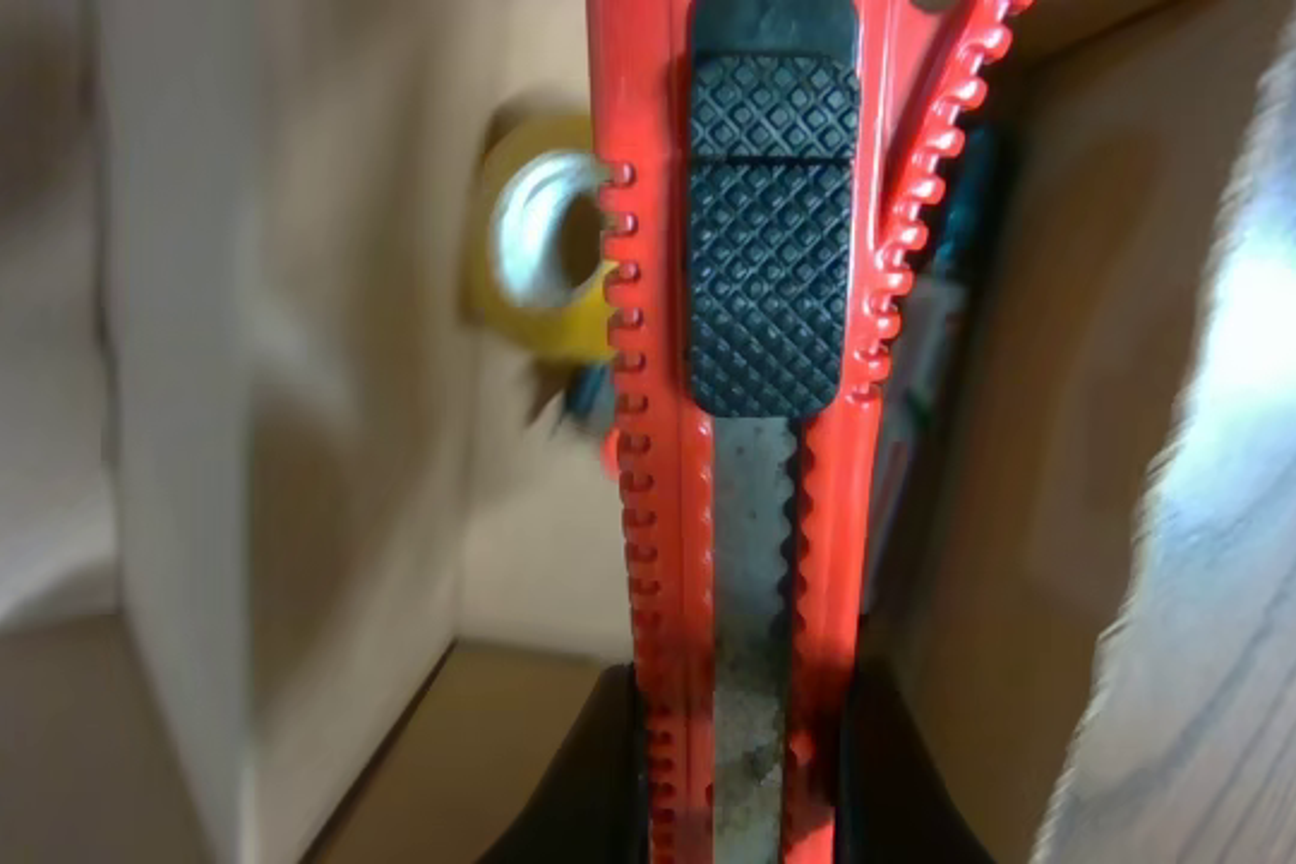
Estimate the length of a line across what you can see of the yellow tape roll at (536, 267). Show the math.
True span ≈ 5.4 cm
Edge pixels: (540, 121), (540, 354)
Apparent span = 354 - 121 = 233 px
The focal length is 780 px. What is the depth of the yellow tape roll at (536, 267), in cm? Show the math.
Depth = focal length * true span / apparent span = 780 * 5.4 / 233 = 18.1 cm
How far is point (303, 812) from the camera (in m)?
0.17
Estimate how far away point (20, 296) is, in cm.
20.6
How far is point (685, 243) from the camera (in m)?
0.07
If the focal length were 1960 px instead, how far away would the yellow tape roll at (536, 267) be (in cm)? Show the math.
Depth = focal length * true span / apparent span = 1960 * 5.4 / 233 = 45.4 cm
